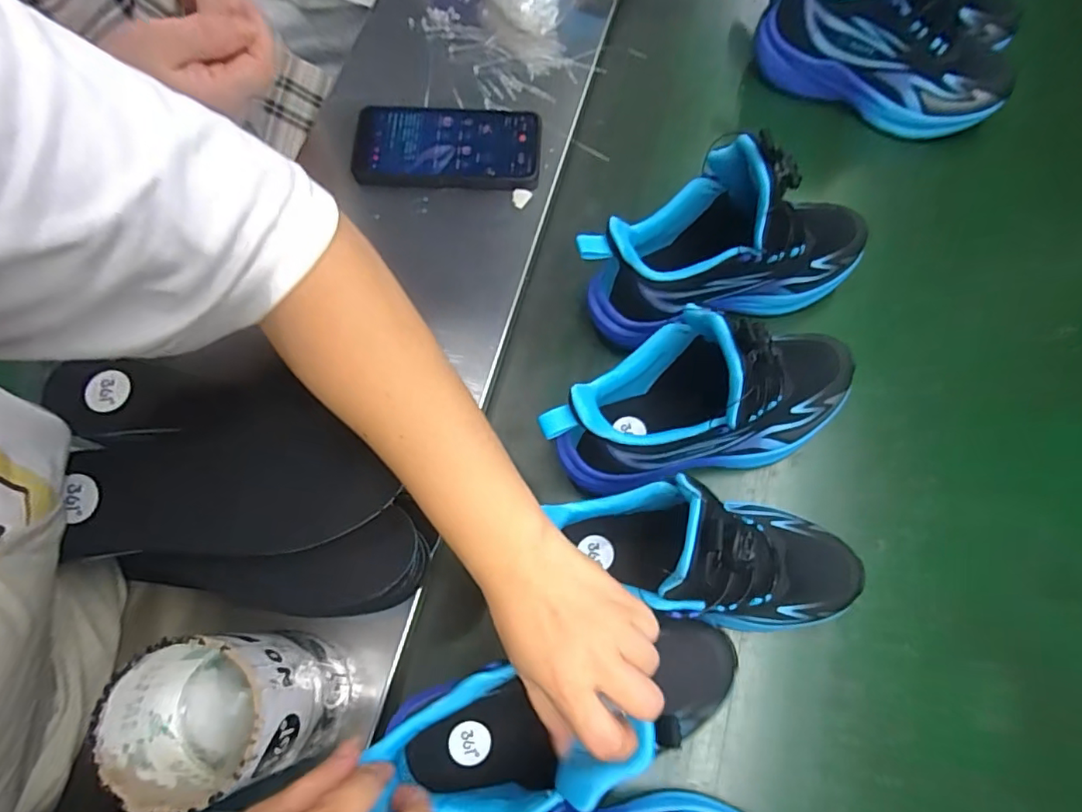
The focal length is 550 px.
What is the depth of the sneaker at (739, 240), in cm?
42.9
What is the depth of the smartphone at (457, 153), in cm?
49.4
